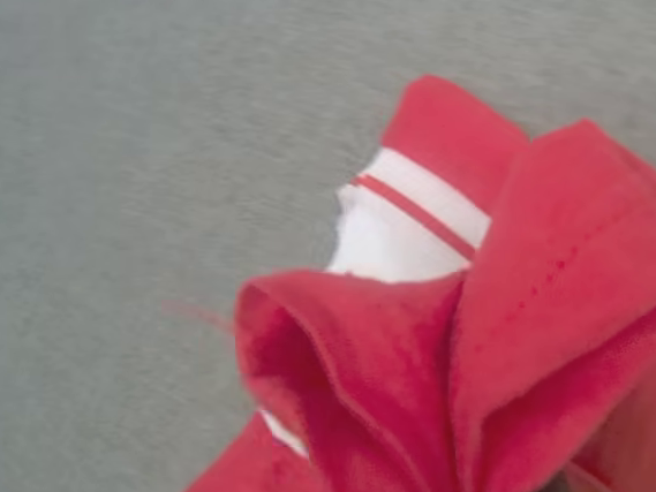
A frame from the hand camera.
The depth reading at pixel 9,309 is 246 millimetres.
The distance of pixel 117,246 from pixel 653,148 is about 188 millimetres.
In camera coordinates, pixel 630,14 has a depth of 172 millimetres.
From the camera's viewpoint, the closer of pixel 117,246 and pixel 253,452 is pixel 253,452.
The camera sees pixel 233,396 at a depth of 192 millimetres.
